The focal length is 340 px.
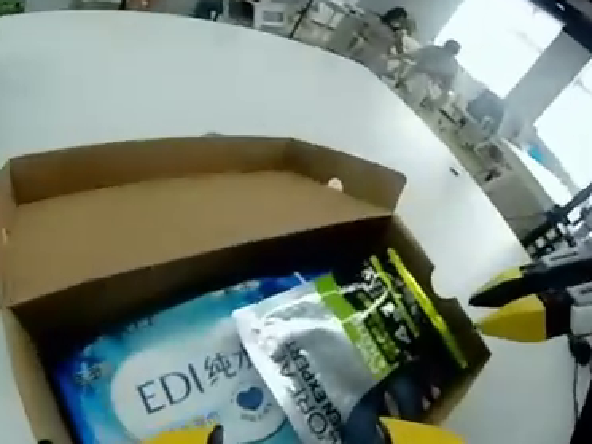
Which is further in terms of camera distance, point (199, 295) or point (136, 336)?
point (199, 295)

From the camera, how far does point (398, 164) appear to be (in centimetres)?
60.5

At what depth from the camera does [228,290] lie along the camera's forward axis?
0.653 feet

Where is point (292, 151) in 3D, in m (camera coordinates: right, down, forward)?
(-0.005, -0.081, 0.382)

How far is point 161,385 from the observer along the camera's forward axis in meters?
0.16

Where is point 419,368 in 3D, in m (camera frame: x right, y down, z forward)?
(0.089, 0.102, 0.213)

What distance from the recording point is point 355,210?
27.8 centimetres

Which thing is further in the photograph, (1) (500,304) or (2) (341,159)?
(2) (341,159)

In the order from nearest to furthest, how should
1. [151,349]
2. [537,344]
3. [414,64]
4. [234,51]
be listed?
[151,349] < [537,344] < [234,51] < [414,64]

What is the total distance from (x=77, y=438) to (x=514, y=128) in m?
4.28

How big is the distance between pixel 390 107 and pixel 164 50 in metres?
0.59

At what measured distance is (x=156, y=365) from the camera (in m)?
0.16

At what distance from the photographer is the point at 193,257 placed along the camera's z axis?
17.4cm

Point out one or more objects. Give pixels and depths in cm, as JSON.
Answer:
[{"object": "silver pouch", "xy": [314, 374], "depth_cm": 17.2}, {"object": "shoe box", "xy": [163, 223], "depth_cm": 20.6}]

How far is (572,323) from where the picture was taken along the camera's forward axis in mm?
149

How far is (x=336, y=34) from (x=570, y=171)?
3.55 m

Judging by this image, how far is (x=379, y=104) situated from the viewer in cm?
83.0

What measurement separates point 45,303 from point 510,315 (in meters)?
0.26
